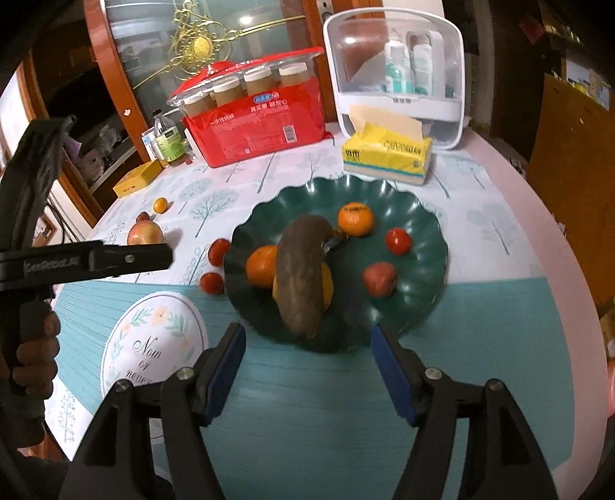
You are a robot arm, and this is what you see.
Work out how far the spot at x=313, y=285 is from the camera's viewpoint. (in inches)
6.0 inches, roughly.
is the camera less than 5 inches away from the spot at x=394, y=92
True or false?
False
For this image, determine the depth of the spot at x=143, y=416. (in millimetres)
I'd say 58 millimetres.
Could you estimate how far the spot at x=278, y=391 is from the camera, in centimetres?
About 18.3 centimetres from the camera.
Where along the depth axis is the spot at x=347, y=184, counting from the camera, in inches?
The camera is 12.2 inches from the spot at x=347, y=184.
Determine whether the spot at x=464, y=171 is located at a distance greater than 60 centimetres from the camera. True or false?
False
